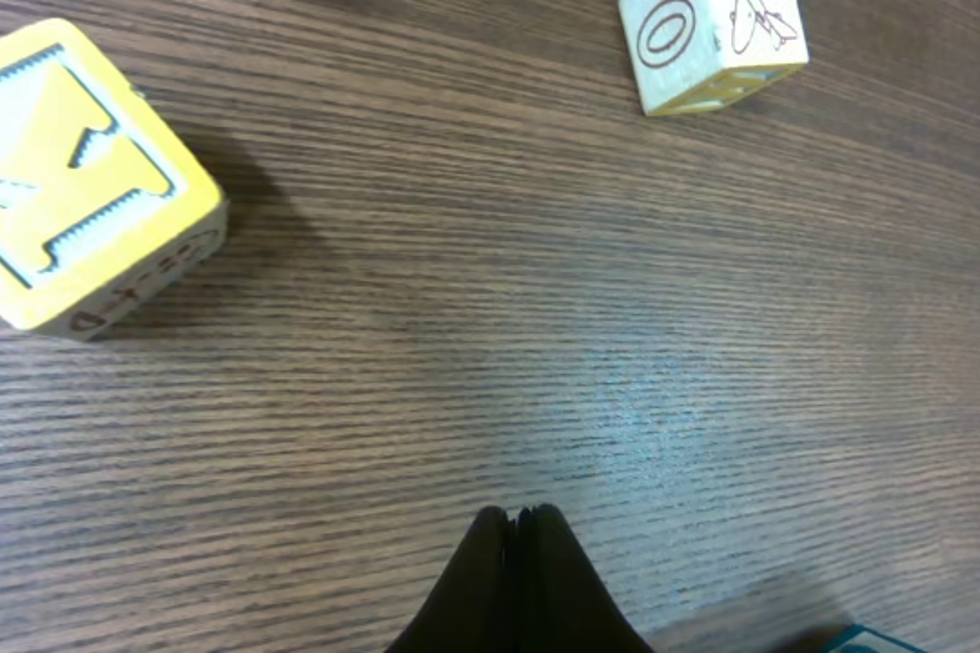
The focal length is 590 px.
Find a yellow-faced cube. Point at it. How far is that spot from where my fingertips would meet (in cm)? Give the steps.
Where the fingertips would meet: pixel (518, 536), depth ≈ 9.5 cm
Yellow-faced cube: pixel (714, 48), depth ≈ 13.0 cm
Forward = object depth - fingertip depth = 13.0 - 9.5 = 3.5 cm
Right of the fingertips ≈ 4.3 cm
Down from the fingertips ≈ -9.6 cm
Straight-line distance = sqrt(forward^2 + right^2 + down^2) = sqrt(3.5^2 + 4.3^2 + (-9.6)^2) = 11.1 cm
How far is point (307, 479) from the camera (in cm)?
11.3
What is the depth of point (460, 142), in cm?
13.2
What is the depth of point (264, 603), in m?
0.11
